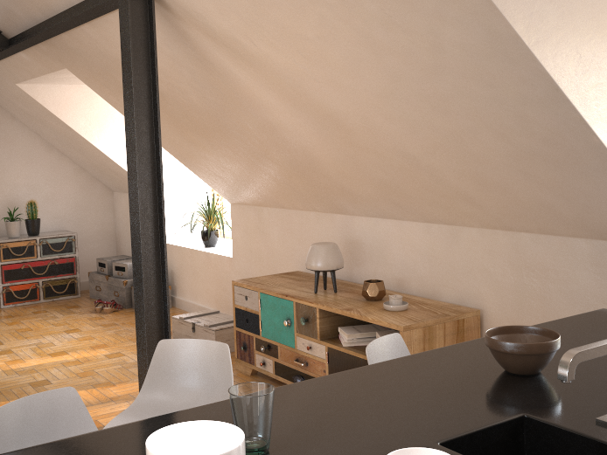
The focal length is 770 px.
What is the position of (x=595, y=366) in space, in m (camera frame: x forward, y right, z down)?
(2.29, 0.84, 0.40)

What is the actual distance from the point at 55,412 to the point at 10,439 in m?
0.16

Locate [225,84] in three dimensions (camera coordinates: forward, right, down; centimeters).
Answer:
(436, -44, -81)

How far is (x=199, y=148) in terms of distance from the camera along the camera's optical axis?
223 inches

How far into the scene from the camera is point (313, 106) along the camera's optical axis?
4021mm

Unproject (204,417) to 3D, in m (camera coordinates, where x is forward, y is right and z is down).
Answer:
(1.95, -0.25, 0.48)

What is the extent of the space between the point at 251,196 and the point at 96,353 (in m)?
1.71

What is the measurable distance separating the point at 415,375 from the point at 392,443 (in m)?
0.51

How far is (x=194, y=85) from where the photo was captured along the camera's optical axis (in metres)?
4.61

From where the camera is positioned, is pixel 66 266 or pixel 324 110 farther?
pixel 66 266

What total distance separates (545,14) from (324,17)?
91 cm

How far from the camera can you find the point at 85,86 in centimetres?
720

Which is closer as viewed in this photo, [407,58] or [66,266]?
[407,58]

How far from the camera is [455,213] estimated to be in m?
4.28

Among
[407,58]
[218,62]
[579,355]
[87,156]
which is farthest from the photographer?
[87,156]

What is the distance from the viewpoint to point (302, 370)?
15.7ft

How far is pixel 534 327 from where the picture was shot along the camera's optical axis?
233cm

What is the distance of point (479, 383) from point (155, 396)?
4.27ft

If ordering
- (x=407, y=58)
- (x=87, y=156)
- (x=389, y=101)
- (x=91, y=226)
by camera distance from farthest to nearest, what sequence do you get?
(x=91, y=226)
(x=87, y=156)
(x=389, y=101)
(x=407, y=58)

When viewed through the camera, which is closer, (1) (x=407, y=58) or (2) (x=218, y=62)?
(1) (x=407, y=58)

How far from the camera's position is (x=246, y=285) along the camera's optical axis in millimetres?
5252

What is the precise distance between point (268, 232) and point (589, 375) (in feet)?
13.3

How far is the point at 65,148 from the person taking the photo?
317 inches
